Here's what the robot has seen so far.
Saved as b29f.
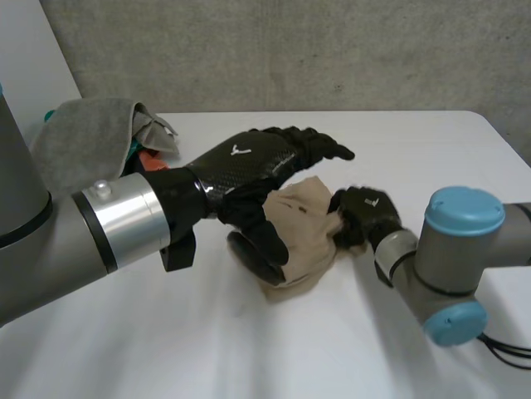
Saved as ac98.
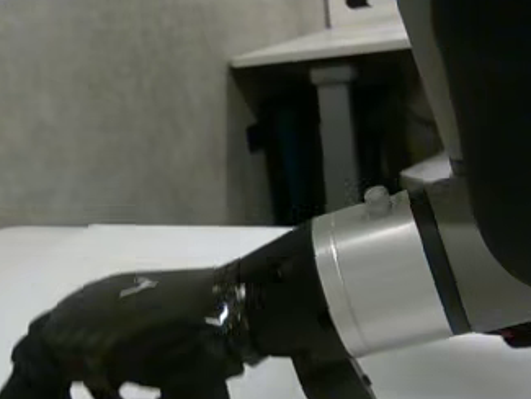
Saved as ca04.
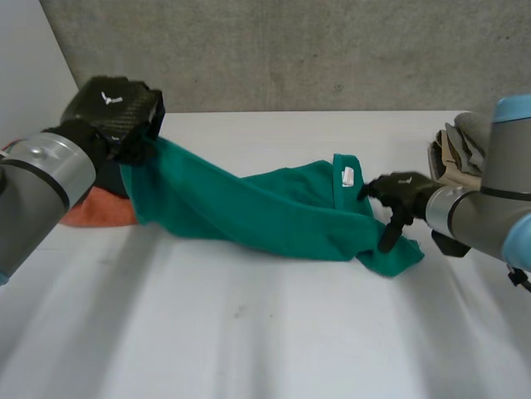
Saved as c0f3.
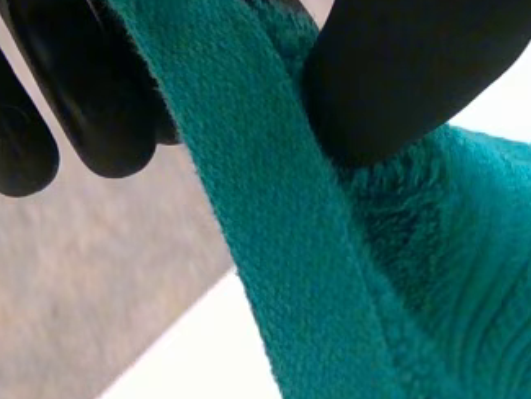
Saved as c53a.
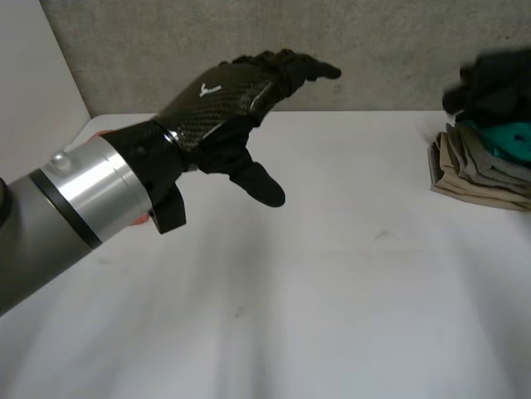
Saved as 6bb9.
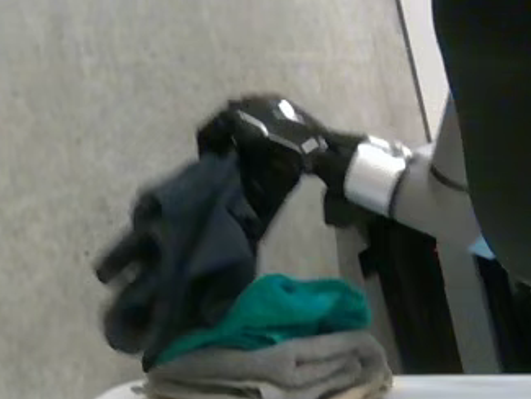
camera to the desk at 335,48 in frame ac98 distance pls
1.77 m
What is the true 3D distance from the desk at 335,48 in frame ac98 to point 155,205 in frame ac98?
0.69 m
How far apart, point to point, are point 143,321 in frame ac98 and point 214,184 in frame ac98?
1.46 m
